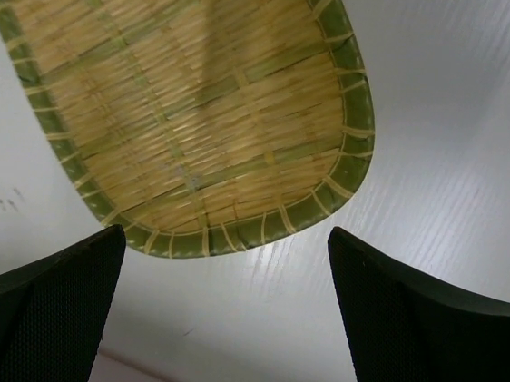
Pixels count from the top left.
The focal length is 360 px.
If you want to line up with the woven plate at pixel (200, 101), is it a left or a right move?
left
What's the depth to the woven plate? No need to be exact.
around 20 centimetres
